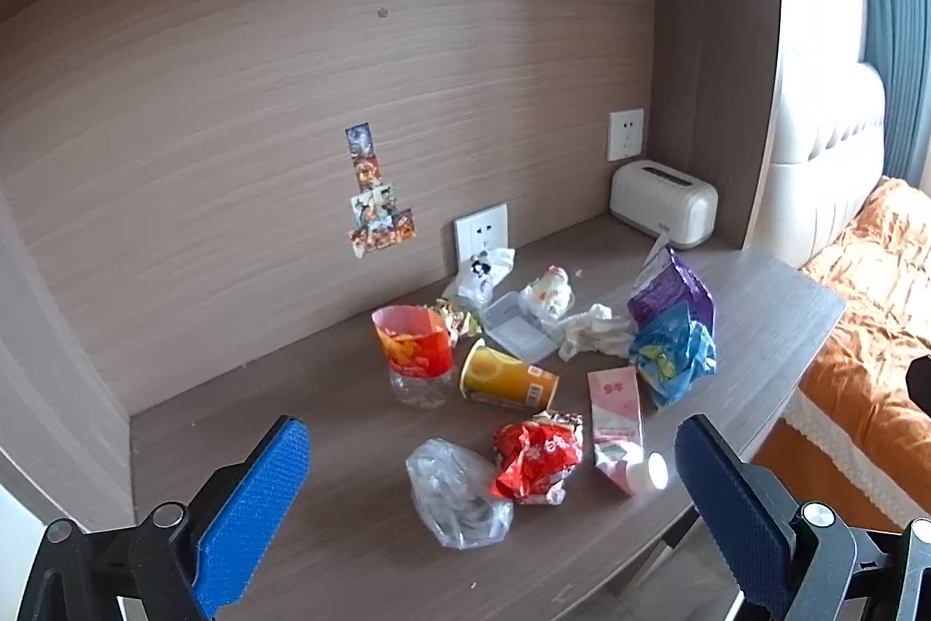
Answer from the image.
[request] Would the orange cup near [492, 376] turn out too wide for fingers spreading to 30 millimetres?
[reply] Yes.
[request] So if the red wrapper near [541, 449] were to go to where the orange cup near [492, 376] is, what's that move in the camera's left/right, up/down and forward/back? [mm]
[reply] left 38, up 45, forward 87
